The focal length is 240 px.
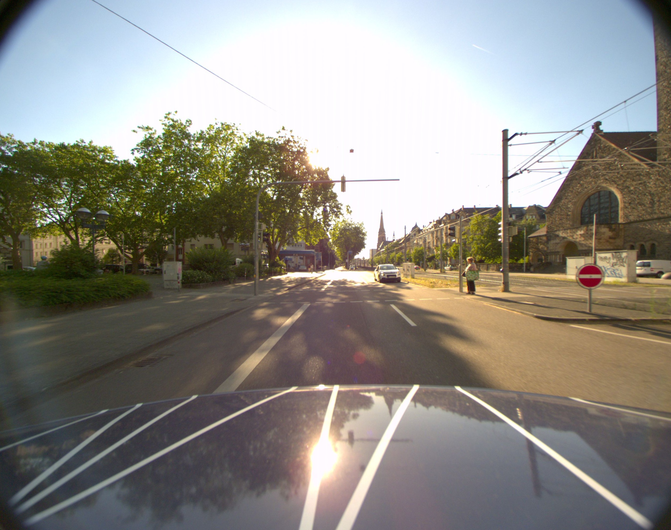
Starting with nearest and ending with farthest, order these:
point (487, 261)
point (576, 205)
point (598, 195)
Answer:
point (598, 195), point (576, 205), point (487, 261)

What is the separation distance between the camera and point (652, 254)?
2855 cm

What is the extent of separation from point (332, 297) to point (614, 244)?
42.3m

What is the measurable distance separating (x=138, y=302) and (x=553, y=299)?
655 inches

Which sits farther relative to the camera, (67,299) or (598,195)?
(598,195)

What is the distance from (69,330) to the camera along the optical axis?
5.57 meters

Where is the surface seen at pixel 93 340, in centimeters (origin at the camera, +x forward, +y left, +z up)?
(493, 510, -152)

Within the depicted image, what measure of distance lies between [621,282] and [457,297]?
1406cm

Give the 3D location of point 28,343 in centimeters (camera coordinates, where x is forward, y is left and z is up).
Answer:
(469, 614, -151)

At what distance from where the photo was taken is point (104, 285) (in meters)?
8.61

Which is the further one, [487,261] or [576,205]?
[487,261]

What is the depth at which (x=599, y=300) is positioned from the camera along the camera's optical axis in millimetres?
9197

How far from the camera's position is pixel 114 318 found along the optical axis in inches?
271

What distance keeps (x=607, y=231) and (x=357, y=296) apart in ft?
133

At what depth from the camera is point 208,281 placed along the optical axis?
14.7m

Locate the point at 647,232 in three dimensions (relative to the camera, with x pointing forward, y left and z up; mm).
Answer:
(28675, -37825, 4330)

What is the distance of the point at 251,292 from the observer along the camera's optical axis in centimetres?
1382

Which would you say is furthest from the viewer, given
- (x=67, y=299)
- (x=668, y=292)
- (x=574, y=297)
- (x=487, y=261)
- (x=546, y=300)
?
(x=487, y=261)

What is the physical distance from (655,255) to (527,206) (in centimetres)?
6017

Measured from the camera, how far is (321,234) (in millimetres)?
37714

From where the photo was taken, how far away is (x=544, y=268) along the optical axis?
125 ft

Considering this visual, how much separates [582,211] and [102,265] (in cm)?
5620

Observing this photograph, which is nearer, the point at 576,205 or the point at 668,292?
the point at 668,292
